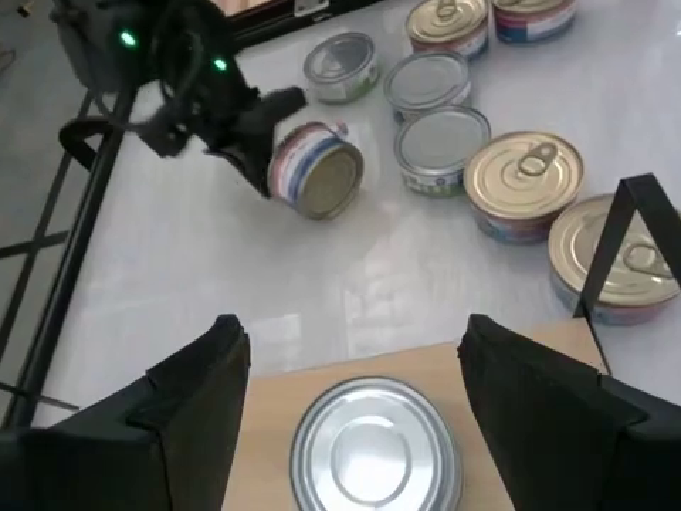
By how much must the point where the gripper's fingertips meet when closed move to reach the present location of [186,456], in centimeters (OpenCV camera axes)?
(-2.6, 1.0, -4.4)

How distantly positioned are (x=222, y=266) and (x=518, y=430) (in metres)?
0.427

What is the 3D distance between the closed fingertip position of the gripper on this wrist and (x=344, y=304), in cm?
30.3

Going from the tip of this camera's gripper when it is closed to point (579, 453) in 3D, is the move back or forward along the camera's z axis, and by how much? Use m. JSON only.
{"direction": "back", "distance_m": 0.043}

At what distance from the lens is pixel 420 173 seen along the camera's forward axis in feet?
1.367

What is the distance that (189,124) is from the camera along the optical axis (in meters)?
0.392

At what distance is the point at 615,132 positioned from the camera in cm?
41.5

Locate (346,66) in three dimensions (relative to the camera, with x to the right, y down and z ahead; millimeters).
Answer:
(7, -219, 533)

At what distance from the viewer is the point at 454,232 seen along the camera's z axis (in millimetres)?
414

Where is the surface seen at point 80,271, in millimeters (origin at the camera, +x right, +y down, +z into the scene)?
(-322, 20, 545)

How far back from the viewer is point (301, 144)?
40.2cm

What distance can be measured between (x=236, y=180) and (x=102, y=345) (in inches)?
9.27

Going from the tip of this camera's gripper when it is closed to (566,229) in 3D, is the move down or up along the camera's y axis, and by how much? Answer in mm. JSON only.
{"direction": "up", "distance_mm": 39}

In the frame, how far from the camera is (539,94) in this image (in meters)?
0.464

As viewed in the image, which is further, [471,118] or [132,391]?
[471,118]

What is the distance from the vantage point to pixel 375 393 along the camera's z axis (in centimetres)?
25.4

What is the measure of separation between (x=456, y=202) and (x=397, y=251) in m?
0.071

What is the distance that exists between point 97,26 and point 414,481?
36.3 cm

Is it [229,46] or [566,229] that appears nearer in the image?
[566,229]

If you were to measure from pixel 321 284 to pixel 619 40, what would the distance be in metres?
0.379

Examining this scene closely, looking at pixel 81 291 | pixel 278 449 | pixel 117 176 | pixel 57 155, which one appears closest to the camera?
pixel 278 449

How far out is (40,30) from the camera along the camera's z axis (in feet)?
11.491

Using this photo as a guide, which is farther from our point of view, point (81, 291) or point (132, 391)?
point (81, 291)

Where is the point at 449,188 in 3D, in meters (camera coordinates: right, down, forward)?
(0.097, -0.060, 0.421)

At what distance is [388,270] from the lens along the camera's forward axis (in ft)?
1.363

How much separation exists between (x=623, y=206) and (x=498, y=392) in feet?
0.483

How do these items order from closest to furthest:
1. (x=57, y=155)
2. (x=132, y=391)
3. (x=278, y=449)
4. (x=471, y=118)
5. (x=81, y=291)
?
(x=132, y=391) < (x=278, y=449) < (x=471, y=118) < (x=81, y=291) < (x=57, y=155)
